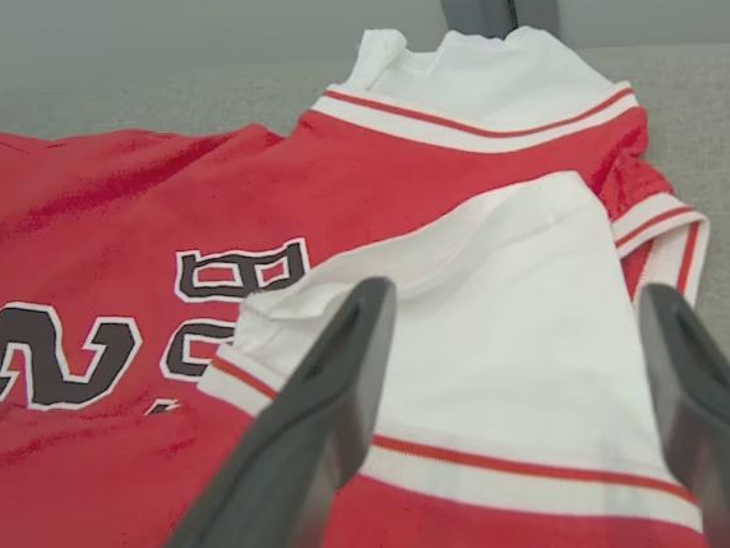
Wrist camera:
Operator: What is the depth value of the white sleeve at column 490, row 349?
Robot: 8.0 in
Operator: Let me know the depth of point column 715, row 302.
Robot: 7.7 in
Operator: Between the white sleeve at column 490, row 349 and point column 440, row 219, how far is it?
Robot: 2.4 in
Operator: For this image, is the camera closer to point column 216, row 419 or not, when compared with point column 590, row 505? (Y/N)
Robot: N
Operator: How much distance lies between point column 380, row 512 and point column 590, row 505, point to point?
Robot: 2.3 in
